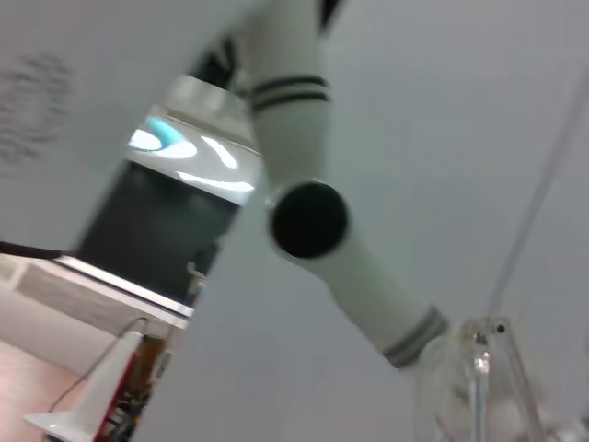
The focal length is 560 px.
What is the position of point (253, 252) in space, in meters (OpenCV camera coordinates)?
(-0.065, 0.040, 0.761)

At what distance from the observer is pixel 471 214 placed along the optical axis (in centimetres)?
73.1

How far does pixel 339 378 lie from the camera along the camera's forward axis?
717 millimetres

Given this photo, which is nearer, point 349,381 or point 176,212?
point 349,381

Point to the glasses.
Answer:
(479,368)

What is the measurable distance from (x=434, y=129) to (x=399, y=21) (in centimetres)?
16.8

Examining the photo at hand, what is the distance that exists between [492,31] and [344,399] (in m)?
0.533

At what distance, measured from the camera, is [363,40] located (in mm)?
798

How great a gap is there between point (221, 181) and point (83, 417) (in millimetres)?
3008

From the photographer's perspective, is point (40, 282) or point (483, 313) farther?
point (40, 282)

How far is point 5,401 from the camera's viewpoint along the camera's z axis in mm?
2503

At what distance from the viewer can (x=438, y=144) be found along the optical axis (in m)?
0.754

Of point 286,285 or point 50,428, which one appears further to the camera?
point 50,428

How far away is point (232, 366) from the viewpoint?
73.8 centimetres

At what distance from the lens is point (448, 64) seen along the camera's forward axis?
0.773 m

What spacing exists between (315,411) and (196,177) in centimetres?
419.6

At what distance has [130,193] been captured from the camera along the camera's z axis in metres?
4.880

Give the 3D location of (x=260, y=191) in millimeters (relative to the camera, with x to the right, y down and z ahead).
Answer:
(-55, -44, 775)
